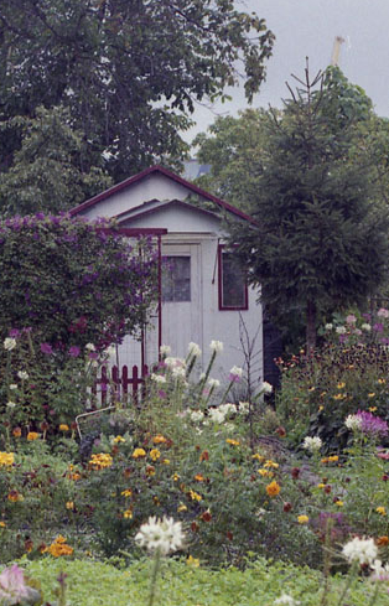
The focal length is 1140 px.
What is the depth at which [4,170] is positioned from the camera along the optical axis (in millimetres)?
23815

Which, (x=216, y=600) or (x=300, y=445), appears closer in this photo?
(x=216, y=600)

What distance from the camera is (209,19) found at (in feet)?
81.0

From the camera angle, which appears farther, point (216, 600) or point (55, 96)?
point (55, 96)

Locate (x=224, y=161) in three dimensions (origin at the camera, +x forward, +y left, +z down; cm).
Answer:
(3153, -84, -391)

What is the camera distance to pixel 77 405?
10.2 m

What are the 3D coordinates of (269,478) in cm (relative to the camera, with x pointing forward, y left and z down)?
(603, -39, 93)

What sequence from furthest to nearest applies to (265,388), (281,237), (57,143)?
(57,143) → (281,237) → (265,388)

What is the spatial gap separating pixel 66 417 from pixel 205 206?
7.21 meters

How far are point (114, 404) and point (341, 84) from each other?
18.6m

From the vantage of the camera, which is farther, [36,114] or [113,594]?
[36,114]

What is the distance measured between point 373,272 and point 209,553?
26.5ft

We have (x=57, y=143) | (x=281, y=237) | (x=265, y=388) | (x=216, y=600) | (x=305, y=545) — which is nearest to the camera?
(x=216, y=600)

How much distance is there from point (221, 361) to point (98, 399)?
19.0 feet

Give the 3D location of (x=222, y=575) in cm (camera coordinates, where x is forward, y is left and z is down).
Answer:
(513, -12, 122)

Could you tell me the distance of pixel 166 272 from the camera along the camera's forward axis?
17169 mm

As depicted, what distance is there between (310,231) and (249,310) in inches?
168

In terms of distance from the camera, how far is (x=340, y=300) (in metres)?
13.5

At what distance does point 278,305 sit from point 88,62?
11347mm

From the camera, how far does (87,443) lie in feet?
29.8

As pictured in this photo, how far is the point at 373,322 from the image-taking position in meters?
14.5

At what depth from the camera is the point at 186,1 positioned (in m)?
24.4

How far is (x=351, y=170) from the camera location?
43.3ft
